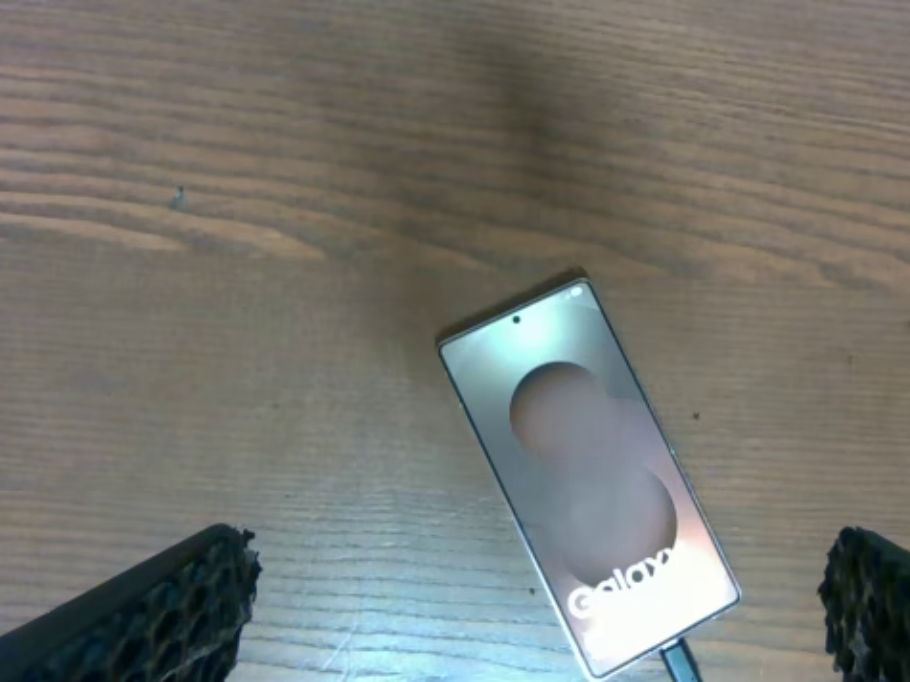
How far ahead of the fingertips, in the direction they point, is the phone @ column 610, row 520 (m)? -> About 0.140m
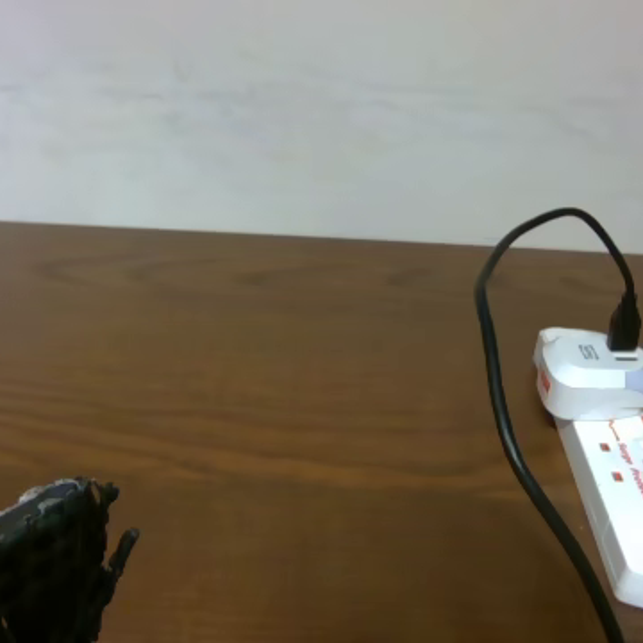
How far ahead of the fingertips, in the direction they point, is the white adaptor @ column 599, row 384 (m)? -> About 0.215m
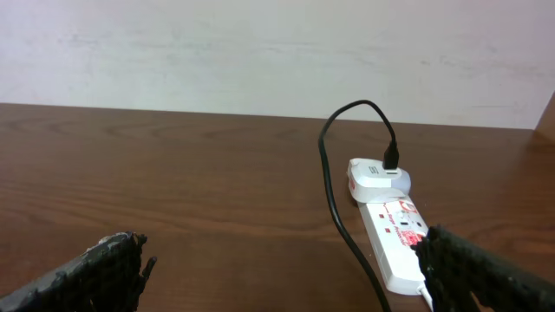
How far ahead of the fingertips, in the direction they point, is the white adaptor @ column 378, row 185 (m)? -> About 0.215m
